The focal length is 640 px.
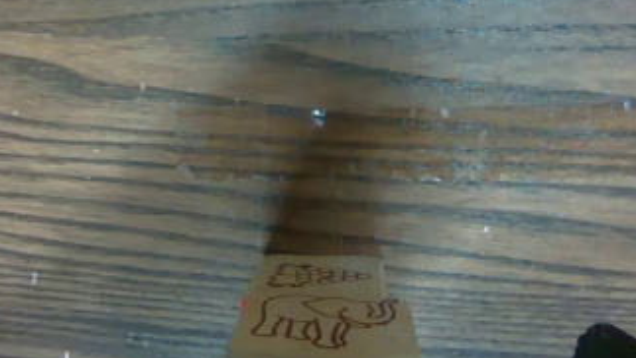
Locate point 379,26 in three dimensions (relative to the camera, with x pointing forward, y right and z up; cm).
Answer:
(15.2, 1.5, 3.7)

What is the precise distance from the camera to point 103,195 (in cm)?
16.3

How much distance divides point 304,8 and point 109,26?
0.162 ft

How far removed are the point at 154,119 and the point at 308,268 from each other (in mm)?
53

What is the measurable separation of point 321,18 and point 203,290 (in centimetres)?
7.5

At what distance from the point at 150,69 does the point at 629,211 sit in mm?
121

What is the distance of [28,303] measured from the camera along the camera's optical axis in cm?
16.8

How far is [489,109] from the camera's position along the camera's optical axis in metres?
0.154

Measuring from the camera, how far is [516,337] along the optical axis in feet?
0.530

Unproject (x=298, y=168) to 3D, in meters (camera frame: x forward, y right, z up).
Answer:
(0.159, -0.005, 0.003)

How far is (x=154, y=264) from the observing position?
0.165 metres

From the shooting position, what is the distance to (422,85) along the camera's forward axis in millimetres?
154

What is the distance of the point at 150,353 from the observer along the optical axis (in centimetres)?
16.8

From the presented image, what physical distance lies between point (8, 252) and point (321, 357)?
106mm

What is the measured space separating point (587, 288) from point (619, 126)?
39 mm

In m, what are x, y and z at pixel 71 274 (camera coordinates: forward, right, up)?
(0.166, -0.064, -0.025)

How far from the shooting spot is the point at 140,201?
162 millimetres

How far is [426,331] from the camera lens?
0.163 metres
